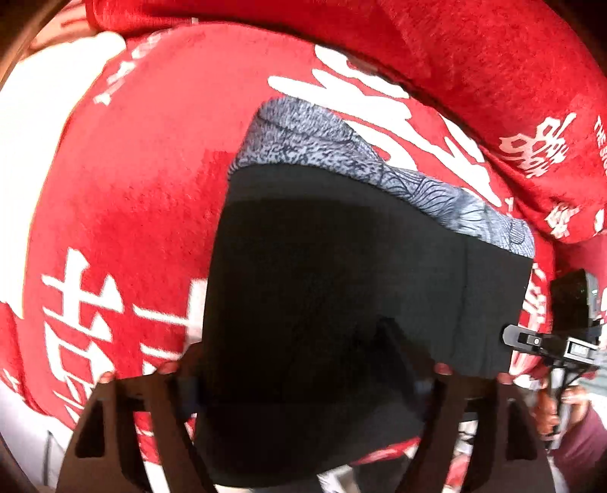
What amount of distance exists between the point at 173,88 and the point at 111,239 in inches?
5.13

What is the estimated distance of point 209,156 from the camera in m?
0.14

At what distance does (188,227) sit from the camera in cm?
13.4

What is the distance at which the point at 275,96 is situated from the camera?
163 millimetres

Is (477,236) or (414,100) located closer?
(477,236)

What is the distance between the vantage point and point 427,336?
11.7 cm

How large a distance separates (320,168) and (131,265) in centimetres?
12.8

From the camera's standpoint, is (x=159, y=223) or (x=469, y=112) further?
(x=469, y=112)

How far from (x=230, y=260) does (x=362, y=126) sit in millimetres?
185

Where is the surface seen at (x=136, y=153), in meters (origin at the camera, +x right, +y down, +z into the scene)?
(-0.120, -0.075, 0.122)

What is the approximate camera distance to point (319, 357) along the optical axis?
8.3cm

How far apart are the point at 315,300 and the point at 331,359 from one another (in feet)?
0.08

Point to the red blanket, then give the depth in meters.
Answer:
[132, 182], 0.121 meters

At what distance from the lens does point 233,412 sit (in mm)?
70

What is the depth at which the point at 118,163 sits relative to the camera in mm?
117

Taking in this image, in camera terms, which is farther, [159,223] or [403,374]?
[159,223]

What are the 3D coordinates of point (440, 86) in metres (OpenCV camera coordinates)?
(0.171, -0.217, 0.197)

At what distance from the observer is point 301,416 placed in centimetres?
8.0
